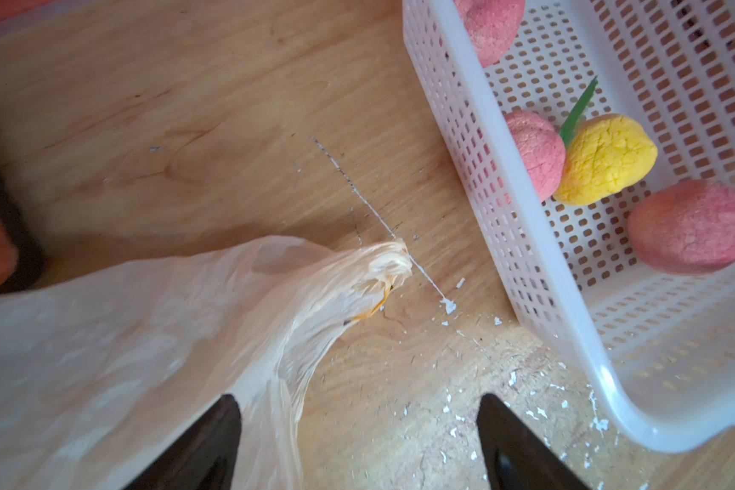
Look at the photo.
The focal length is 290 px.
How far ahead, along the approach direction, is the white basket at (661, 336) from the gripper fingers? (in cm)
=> Something like 8.6 centimetres.
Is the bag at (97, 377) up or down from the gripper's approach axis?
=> In the gripper's frame, the vertical direction toward the bag at (97, 377) is down.
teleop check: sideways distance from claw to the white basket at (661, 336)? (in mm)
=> It's 207 millimetres right.
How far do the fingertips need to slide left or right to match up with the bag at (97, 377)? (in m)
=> Approximately 0.149 metres left.
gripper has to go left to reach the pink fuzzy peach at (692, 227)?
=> nope
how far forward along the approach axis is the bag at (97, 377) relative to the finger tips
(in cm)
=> 5.2 centimetres ahead.
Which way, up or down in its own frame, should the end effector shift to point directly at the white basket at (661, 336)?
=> It's down.
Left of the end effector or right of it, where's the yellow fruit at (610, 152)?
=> Right for the yellow fruit at (610, 152).
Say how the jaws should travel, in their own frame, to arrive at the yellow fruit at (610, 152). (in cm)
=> Move 17.8 centimetres right, 5.2 centimetres up and 14.6 centimetres forward.
